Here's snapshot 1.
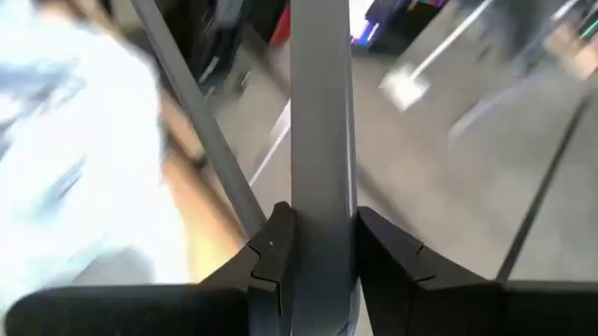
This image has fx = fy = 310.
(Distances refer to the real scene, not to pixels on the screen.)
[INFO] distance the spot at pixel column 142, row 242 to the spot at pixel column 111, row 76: 28 centimetres
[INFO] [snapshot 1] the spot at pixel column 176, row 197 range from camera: 49 centimetres
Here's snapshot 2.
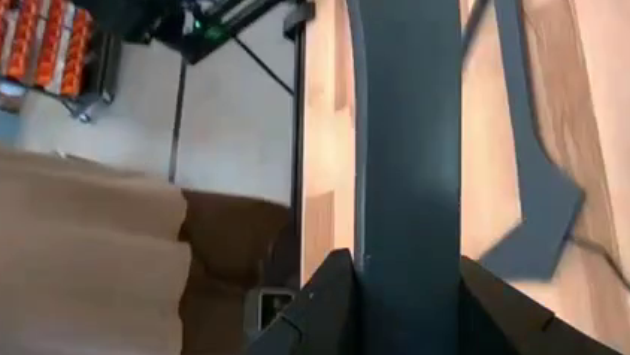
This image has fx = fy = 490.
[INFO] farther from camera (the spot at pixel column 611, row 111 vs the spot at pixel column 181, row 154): the spot at pixel column 181, row 154
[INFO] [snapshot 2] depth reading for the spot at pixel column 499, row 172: 38 centimetres
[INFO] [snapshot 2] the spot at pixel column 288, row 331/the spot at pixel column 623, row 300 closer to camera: the spot at pixel column 288, row 331
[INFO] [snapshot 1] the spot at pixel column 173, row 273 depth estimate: 43 centimetres
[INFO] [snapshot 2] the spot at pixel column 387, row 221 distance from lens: 9 centimetres
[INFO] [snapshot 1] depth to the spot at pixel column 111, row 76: 50 centimetres
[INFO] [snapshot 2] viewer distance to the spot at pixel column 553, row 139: 36 centimetres
